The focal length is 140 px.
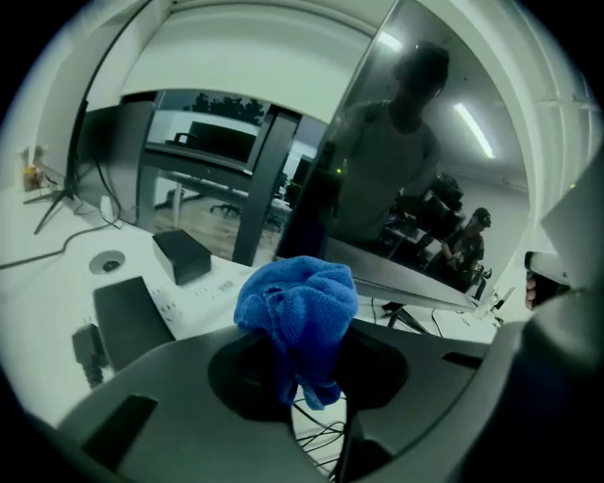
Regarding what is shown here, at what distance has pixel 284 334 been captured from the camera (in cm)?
6.7

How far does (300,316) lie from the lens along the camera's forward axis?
0.226 ft

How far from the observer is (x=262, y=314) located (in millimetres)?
74

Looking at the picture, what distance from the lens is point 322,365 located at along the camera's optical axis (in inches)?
2.68

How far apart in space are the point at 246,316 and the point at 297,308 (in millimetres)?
32

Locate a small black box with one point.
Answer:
[178, 254]

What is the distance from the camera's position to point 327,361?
68 mm

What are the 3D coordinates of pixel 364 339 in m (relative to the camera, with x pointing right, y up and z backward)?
(0.030, -0.048, -0.059)

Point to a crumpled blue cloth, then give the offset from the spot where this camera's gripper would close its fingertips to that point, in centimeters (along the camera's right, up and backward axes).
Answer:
(298, 308), offset (-1.0, 1.9, 4.0)

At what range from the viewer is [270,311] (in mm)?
75

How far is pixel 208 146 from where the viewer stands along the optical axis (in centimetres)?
48.0

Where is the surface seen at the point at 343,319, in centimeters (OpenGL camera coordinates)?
(2.1, -4.1, -6.9)

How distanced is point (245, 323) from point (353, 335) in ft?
0.197

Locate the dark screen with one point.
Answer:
(415, 178)

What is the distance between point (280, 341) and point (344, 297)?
4.3cm

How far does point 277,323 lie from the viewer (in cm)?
7.1
